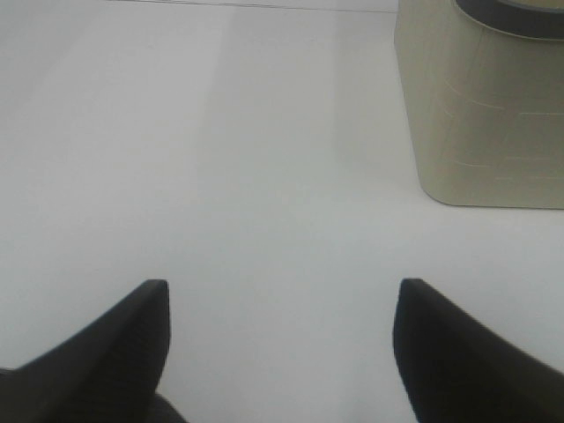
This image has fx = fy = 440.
In the wrist camera image, the vertical offset of the beige box at (484, 115) from the gripper's pointing line is 0.9 cm up.
In this image, the beige box at (484, 115) sits on the gripper's right.
Moving straight along its axis, the tool tip reaches the level of the beige box at (484, 115) after 23.1 cm.
